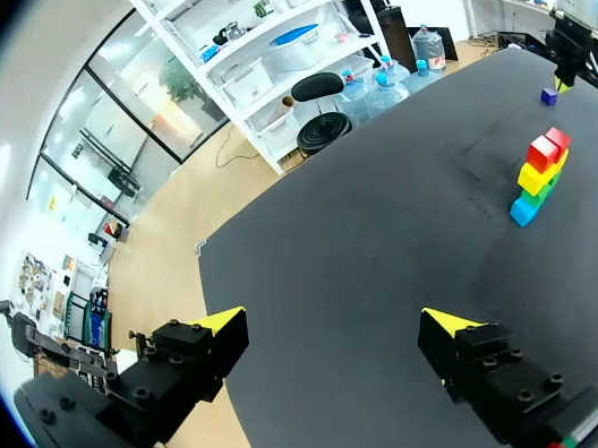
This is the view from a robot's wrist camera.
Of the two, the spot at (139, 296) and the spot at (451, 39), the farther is the spot at (139, 296).
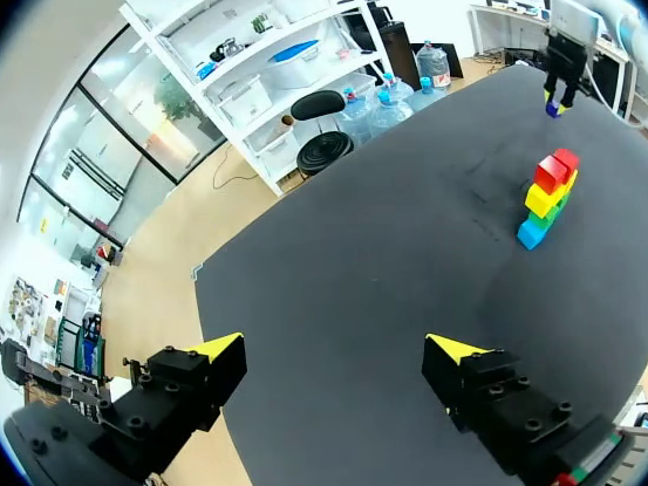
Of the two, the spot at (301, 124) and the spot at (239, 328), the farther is the spot at (301, 124).
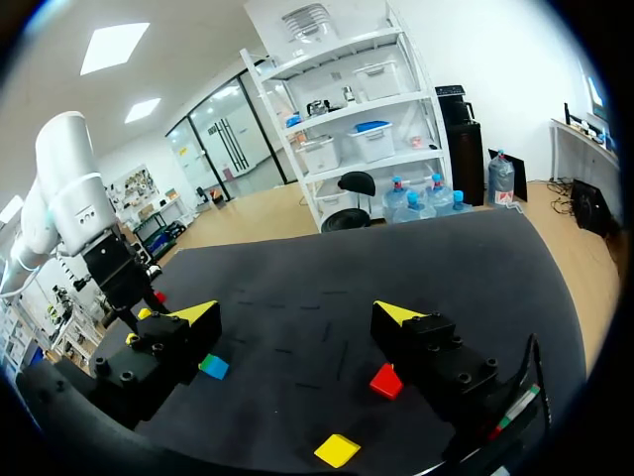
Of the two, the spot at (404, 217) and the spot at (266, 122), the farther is the spot at (266, 122).
